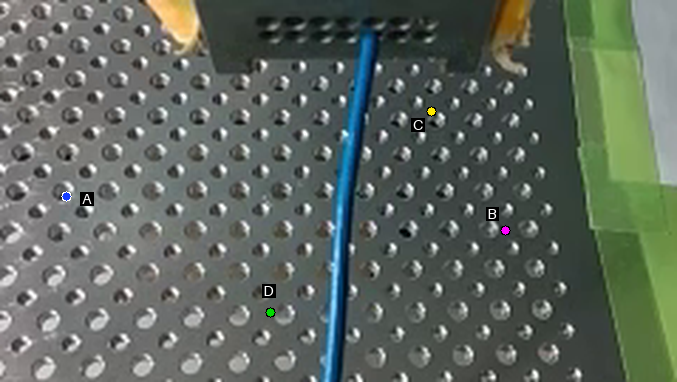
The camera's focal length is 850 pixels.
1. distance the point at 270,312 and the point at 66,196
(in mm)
~111 millimeters
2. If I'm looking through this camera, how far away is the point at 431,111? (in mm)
~438 millimeters
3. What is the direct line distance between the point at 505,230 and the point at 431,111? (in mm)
~72 millimeters
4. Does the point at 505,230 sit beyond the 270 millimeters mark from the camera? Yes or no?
yes
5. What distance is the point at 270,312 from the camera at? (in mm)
~386 millimeters
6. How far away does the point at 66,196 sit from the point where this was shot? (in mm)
~404 millimeters
